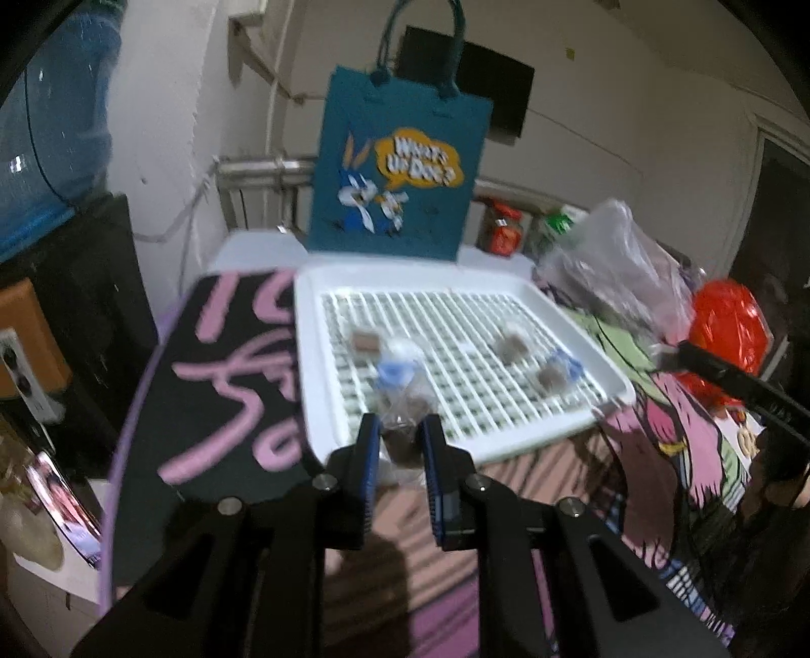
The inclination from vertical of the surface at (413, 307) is 89 degrees.
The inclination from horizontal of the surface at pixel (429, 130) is 86 degrees.
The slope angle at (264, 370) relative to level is 0 degrees.
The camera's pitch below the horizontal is 35 degrees.
